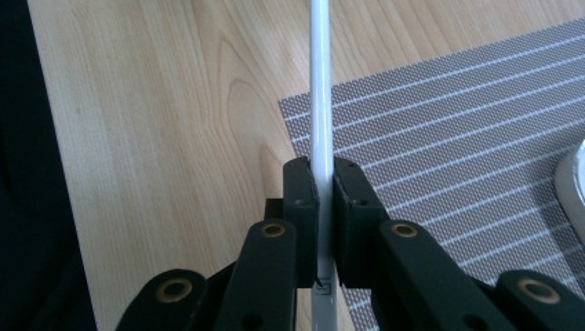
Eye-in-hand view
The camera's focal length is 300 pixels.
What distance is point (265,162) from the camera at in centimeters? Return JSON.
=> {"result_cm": 16.0}
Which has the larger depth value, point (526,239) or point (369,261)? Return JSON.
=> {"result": "point (526,239)"}
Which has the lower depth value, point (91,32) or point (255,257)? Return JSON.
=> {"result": "point (255,257)"}
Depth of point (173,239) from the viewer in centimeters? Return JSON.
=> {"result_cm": 14.7}
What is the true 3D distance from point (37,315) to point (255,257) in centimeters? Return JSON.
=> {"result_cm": 17.2}
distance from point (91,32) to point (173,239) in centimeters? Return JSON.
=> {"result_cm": 12.9}
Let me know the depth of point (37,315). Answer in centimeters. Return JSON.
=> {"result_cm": 16.0}
